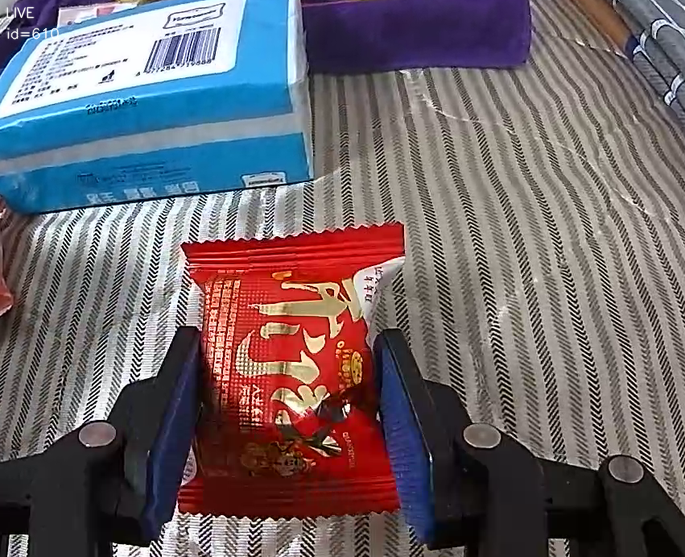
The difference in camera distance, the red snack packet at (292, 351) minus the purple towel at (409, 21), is -122 millimetres.
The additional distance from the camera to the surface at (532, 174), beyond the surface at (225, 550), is 72 millimetres.
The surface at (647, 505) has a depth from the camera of 62 millimetres.
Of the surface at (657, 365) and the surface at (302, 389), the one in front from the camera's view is the surface at (302, 389).
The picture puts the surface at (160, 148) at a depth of 186 millimetres.
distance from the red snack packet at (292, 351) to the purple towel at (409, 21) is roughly 197 millimetres
